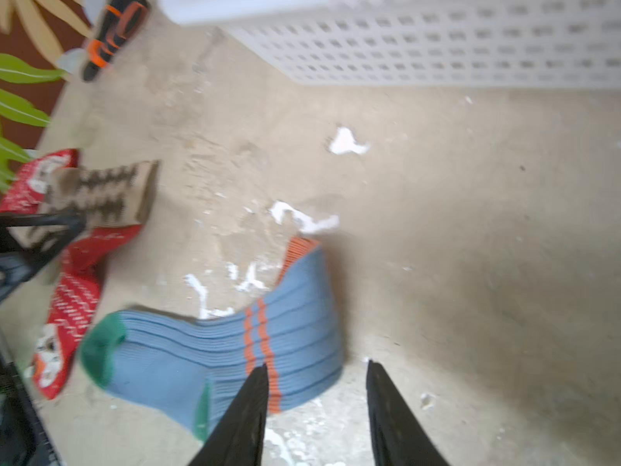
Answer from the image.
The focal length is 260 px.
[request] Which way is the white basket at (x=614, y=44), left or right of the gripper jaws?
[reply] right
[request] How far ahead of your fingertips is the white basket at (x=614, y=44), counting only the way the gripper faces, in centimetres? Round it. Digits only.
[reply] 7
